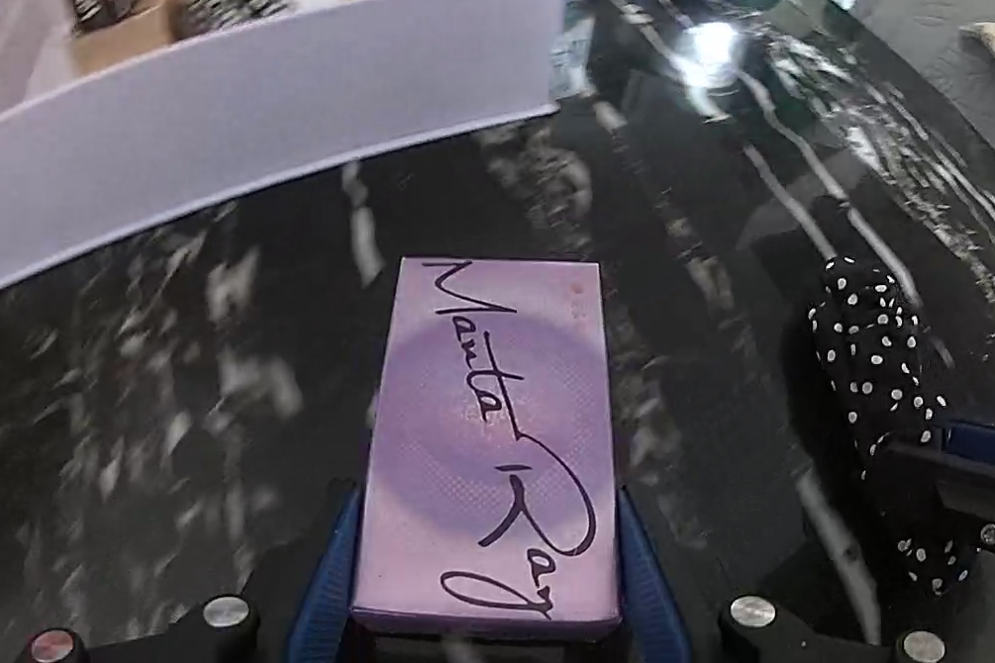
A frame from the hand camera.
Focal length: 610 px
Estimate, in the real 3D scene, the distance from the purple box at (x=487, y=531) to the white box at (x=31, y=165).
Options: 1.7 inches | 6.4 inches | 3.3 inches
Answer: 6.4 inches
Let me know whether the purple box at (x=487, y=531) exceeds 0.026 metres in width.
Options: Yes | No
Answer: Yes
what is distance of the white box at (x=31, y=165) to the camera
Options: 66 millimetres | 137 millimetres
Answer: 137 millimetres
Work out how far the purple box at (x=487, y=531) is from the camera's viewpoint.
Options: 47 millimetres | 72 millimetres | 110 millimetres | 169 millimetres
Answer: 110 millimetres
